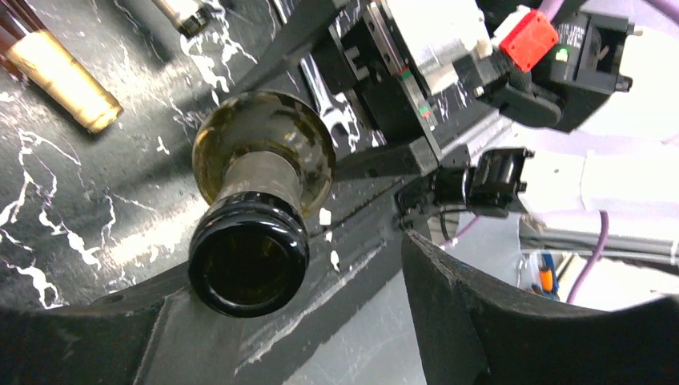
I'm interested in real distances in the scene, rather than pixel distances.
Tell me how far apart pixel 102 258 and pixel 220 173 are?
0.192 m

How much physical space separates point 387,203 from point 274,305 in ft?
1.381

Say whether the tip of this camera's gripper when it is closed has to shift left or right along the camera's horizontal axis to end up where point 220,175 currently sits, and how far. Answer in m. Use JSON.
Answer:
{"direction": "left", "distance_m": 0.050}

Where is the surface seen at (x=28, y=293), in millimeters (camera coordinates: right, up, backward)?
(-225, -72, -252)

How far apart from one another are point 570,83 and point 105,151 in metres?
0.353

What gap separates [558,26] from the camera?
21.6cm

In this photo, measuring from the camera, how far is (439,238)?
57.5cm

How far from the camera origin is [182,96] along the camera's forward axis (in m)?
0.315

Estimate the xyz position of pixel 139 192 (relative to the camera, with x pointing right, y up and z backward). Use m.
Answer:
(-0.166, 0.003, -0.296)

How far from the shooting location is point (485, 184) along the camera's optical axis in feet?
1.486

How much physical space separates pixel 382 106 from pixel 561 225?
0.699 m

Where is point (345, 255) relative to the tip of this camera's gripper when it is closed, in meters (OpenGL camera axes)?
(0.018, -0.059, -0.299)

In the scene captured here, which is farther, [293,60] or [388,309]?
[388,309]

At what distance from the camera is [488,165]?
1.513 ft

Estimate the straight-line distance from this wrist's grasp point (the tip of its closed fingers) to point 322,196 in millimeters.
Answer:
36

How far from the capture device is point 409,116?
212 millimetres

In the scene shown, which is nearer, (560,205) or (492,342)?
(492,342)

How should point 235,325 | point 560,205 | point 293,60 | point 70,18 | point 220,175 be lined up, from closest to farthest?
1. point 235,325
2. point 220,175
3. point 293,60
4. point 70,18
5. point 560,205

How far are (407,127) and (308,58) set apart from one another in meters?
0.222

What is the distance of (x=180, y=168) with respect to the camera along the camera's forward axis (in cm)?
31.6

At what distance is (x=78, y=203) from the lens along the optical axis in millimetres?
269

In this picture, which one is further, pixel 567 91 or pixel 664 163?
pixel 664 163

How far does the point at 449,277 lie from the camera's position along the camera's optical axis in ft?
0.301

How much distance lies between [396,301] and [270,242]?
0.462 metres

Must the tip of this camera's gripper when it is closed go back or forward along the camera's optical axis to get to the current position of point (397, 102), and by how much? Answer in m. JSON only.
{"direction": "forward", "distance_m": 0.065}

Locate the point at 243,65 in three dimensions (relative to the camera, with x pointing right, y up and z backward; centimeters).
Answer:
(-9.1, 13.2, -35.0)

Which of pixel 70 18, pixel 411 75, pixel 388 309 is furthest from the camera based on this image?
pixel 388 309
